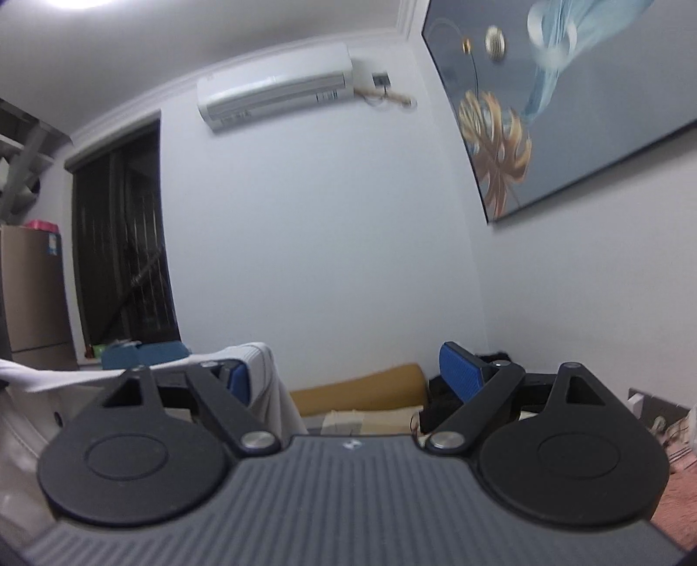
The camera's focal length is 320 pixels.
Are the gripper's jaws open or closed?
Open
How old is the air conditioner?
Can't tell from the photo
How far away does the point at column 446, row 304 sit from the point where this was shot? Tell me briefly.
4.7ft, roughly.
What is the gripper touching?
A white cloth
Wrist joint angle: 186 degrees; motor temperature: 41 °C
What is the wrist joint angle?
The wrist joint angle is 186 degrees.
